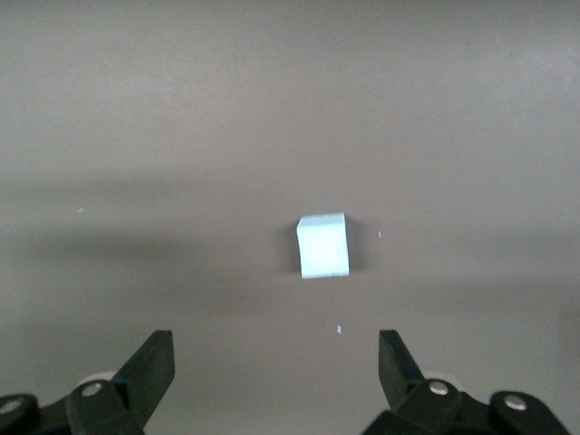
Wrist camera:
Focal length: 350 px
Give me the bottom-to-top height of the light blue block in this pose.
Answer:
Roughly 6 centimeters.
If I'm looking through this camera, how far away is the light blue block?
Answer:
Roughly 42 centimeters.
